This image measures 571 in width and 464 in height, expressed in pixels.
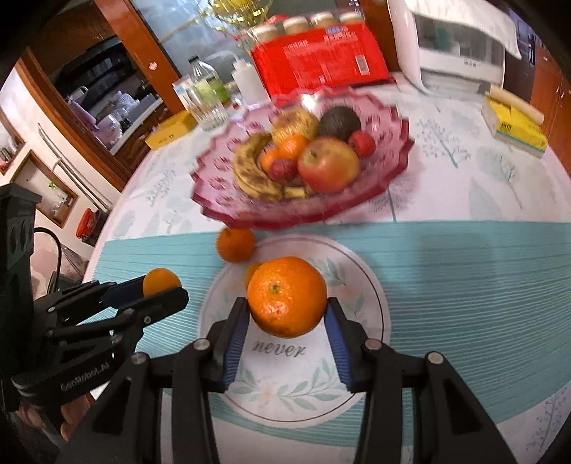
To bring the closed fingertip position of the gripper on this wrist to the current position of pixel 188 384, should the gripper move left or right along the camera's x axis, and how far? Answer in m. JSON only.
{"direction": "left", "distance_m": 0.033}

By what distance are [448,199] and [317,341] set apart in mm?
221

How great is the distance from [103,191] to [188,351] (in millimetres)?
1692

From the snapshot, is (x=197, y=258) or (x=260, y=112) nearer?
(x=197, y=258)

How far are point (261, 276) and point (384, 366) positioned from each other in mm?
75

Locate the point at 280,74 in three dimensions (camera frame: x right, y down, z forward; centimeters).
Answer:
(-1.3, -35.6, 35.2)

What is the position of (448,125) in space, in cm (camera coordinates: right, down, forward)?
(28.7, -21.3, 26.0)

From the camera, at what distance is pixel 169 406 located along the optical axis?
18.7 centimetres

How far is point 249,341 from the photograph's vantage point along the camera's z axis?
20.5 centimetres

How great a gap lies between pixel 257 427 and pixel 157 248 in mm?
303

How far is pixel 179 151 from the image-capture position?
1.581 feet

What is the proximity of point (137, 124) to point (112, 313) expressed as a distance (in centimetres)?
149.7

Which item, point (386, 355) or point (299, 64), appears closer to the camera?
point (386, 355)

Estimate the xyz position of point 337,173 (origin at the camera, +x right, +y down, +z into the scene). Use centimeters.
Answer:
(5.2, -7.4, 21.0)

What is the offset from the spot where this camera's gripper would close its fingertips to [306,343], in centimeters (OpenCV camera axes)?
(1.7, 5.5, 6.0)

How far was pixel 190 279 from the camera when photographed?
10.52 inches

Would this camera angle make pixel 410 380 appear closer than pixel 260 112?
Yes

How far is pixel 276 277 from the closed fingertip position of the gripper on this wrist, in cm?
2.9

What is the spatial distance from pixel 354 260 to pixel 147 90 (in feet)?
7.071

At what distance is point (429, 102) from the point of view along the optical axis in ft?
0.988

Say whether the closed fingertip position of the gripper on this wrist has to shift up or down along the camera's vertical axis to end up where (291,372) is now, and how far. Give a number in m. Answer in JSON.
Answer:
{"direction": "down", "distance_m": 0.081}

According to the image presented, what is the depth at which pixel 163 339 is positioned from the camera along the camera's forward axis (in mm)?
236

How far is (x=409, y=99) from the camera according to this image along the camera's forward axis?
0.322 m

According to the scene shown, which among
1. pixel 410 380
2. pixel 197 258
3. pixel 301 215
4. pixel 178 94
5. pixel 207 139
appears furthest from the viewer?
pixel 178 94

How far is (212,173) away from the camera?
0.275 m

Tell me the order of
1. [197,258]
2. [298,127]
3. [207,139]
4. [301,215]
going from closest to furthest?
[301,215]
[298,127]
[197,258]
[207,139]

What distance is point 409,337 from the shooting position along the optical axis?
16.1cm
